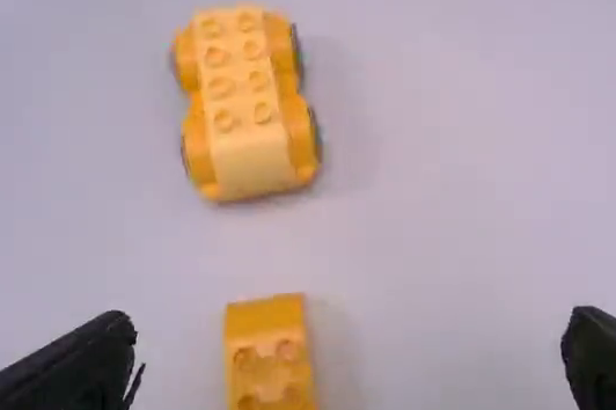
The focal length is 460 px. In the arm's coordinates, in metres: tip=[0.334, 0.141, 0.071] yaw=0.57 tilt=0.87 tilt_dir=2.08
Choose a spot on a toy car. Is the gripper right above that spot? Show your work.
Toy car: pixel (246, 99)
Going straight down, the gripper lands at: (335, 354)
Error right in the picture ~ -0.042 m
Error up in the picture ~ 0.102 m
Picture right, in the arm's axes = (cos(yaw), sin(yaw)) = (cos(0.57), sin(0.57)) = (0.842, 0.540)
Picture up, in the arm's axes = (-sin(yaw), cos(yaw)) = (-0.540, 0.842)
Move = error right * picture right + error up * picture up = -0.042 * (0.842, 0.540) + 0.102 * (-0.540, 0.842) = (-0.090, 0.063) m
Target = tip + move = (0.334, 0.141) + (-0.090, 0.063) = (0.244, 0.204) m
Distance to move = sqrt((-0.090)**2 + 0.063**2) = 0.110 m
Lined up (within 0.02 m)? 0.110 >= 0.02, so no
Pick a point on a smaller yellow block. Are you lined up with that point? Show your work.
Smaller yellow block: pixel (270, 367)
Going straight down, the gripper lands at: (335, 354)
Error right in the picture ~ -0.024 m
Error up in the picture ~ -0.006 m
Picture right, in the arm's axes = (cos(yaw), sin(yaw)) = (cos(0.57), sin(0.57)) = (0.842, 0.540)
Picture up, in the arm's axes = (-sin(yaw), cos(yaw)) = (-0.540, 0.842)
Move = error right * picture right + error up * picture up = -0.024 * (0.842, 0.540) + (-0.006) * (-0.540, 0.842) = (-0.017, -0.018) m
Target = tip + move = (0.334, 0.141) + (-0.017, -0.018) = (0.317, 0.123) m
Distance to move = sqrt((-0.017)**2 + (-0.018)**2) = 0.025 m
Lined up (within 0.02 m)? 0.025 >= 0.02, so no
